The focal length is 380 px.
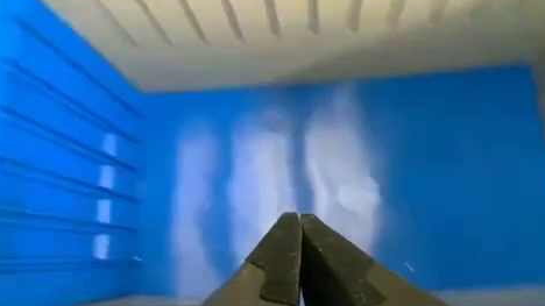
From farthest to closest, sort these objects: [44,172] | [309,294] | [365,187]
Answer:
[365,187] > [44,172] > [309,294]

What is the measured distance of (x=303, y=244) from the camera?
86mm

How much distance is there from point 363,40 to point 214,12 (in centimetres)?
10.1

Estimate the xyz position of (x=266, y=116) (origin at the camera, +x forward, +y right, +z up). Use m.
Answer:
(0.300, -0.005, 0.029)

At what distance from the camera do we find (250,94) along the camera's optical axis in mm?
306

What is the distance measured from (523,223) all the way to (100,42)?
0.312 metres

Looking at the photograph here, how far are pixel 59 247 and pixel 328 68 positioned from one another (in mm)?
216

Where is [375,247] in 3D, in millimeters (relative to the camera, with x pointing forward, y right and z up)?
(266, 73, -67)

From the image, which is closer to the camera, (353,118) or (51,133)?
(51,133)

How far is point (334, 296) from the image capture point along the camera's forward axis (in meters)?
0.069

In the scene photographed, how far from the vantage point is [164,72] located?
0.281 meters

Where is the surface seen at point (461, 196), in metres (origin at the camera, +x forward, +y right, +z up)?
(0.270, 0.136, -0.031)

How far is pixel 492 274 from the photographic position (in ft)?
0.836

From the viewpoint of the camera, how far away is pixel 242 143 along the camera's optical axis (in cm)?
29.6

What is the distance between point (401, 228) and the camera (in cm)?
26.8

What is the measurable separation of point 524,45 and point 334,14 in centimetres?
14.7

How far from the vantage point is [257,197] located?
0.930 feet

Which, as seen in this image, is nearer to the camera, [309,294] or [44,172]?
[309,294]

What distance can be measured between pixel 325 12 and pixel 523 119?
0.571ft

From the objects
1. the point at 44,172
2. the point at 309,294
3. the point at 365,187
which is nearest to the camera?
the point at 309,294

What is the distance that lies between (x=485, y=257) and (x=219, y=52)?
0.760 ft

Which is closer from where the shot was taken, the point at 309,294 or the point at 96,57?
the point at 309,294

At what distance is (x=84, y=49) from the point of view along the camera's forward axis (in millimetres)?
237
